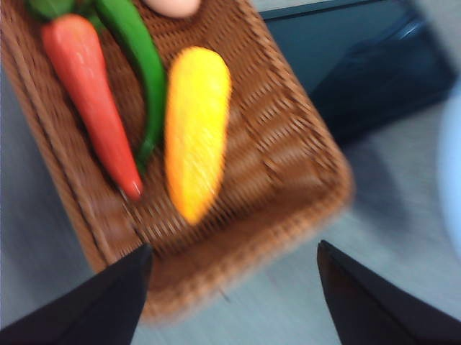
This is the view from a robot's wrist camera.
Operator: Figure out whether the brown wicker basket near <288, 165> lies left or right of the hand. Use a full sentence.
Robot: Compared with the jaws, the brown wicker basket near <288, 165> is off to the right.
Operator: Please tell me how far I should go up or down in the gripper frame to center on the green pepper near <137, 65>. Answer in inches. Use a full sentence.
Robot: For the arm to point straight at the green pepper near <137, 65>, its up/down shift in the gripper's frame is 2.3 inches up.
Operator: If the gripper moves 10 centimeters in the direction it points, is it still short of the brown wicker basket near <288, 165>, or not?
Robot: yes
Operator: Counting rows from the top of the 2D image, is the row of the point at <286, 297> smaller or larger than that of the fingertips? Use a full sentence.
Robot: The row number is larger for the point at <286, 297>.
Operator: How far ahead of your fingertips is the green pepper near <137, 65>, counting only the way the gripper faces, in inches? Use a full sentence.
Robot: The gripper's remaining advance to be level with the green pepper near <137, 65> is 7.2 inches.
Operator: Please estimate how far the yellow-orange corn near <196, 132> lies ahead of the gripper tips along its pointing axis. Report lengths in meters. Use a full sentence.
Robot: Projected onto the approach axis, the distance from the fingertips to the yellow-orange corn near <196, 132> comes to 0.135 meters.
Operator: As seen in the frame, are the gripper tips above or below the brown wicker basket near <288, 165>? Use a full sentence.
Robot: The gripper tips appear below the brown wicker basket near <288, 165> in the frame.
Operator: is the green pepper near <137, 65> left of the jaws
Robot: yes
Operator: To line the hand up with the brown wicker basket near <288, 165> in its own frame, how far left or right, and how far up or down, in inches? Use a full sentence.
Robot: In the gripper's own frame, pointing the fingers straight at the brown wicker basket near <288, 165> calls for a shift of 1.8 inches to the right and 1.0 inches down.
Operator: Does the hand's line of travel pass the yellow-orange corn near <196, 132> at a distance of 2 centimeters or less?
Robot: no
